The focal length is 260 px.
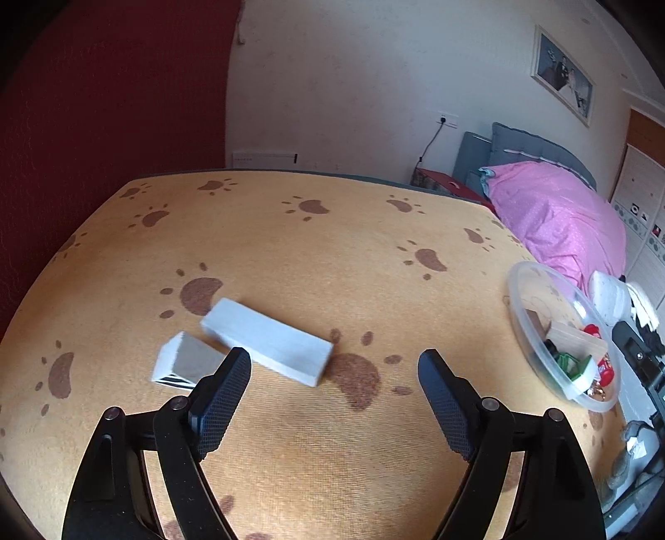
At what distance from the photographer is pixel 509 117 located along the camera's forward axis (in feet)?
4.124

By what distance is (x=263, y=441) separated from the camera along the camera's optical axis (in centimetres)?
12.3

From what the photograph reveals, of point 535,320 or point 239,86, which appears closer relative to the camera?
point 535,320

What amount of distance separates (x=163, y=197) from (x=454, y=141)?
1.751 m

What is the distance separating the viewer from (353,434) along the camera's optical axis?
0.443ft

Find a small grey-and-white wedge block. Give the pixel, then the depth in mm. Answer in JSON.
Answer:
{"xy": [182, 366], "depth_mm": 124}

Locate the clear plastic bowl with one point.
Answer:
(515, 290)

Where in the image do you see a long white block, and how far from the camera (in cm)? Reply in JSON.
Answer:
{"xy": [266, 347], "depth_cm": 15.5}

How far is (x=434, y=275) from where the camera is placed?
0.262m

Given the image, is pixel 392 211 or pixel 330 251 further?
pixel 392 211

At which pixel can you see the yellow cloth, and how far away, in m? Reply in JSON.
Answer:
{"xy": [332, 249], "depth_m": 0.266}

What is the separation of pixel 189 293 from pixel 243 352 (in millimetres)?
123

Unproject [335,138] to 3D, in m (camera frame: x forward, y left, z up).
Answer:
(1.363, -0.013, 0.859)

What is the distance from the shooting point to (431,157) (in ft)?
4.847

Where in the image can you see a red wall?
(104,104)

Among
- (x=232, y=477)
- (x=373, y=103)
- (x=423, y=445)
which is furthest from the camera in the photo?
(x=373, y=103)

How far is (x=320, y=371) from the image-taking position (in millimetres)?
150

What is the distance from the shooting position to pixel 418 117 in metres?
1.299

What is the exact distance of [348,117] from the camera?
4.220 feet

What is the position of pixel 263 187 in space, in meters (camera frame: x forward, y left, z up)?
(0.356, 0.105, 0.141)

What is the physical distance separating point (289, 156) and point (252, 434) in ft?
5.104

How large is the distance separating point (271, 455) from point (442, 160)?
1.834m
